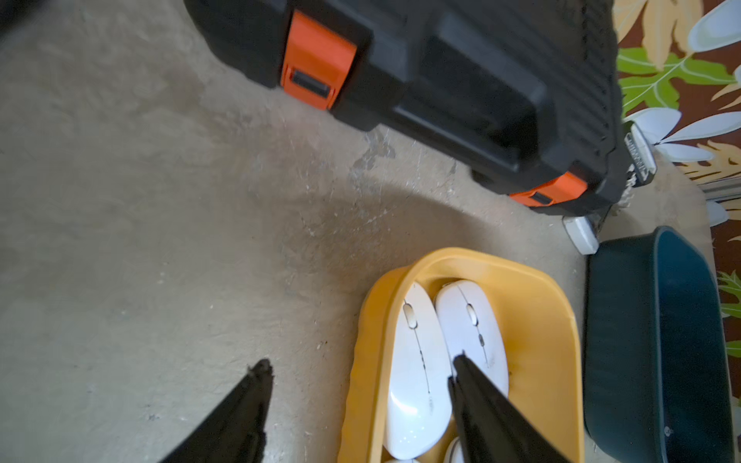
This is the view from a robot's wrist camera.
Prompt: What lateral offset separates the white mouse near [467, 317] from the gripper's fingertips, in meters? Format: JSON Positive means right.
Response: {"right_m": 0.076}

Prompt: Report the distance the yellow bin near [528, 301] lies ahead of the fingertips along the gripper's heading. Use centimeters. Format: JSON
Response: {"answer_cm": 9.7}

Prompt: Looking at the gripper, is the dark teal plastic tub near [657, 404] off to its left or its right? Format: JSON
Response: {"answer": "right"}

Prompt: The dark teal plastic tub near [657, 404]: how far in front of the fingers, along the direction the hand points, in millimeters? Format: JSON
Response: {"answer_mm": 70}

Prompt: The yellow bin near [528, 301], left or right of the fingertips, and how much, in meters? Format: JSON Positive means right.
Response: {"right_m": 0.128}

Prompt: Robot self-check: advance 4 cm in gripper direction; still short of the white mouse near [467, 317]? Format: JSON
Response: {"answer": true}

